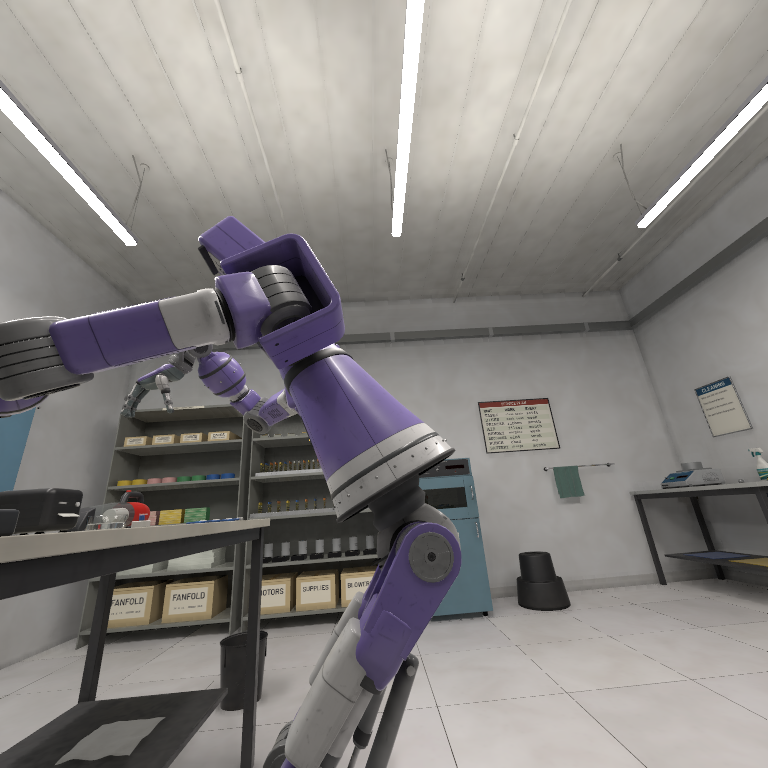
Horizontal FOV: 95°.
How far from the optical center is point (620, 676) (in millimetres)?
1739

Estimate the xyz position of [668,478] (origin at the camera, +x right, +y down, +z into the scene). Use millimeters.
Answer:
(2737, 909, 3367)

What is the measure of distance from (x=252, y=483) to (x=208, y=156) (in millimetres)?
2687

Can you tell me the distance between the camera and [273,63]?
2042 mm

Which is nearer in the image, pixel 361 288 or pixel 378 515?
pixel 378 515

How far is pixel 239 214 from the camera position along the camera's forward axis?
3.03m

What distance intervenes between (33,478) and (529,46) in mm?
4605

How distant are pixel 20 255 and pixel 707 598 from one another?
617.0 cm

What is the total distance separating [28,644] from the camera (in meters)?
2.67

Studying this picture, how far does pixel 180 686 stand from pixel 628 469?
4.28 metres

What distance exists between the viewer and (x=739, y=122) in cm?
185.7

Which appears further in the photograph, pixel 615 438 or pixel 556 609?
pixel 615 438

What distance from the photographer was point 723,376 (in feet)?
10.85

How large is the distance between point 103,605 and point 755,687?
2.84 metres

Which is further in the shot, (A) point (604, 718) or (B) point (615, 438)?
(B) point (615, 438)

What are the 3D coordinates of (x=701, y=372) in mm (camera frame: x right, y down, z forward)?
(3195, -116, 3522)

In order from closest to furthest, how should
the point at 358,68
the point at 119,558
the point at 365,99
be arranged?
the point at 119,558 → the point at 358,68 → the point at 365,99

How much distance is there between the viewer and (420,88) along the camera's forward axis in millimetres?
2216

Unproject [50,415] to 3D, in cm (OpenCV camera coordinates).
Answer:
(-282.2, 26.7, 296.1)

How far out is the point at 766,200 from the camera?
113.40 inches

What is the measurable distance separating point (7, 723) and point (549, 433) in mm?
4438

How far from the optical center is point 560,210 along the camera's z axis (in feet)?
10.64

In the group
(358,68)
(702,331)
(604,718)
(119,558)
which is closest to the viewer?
(119,558)
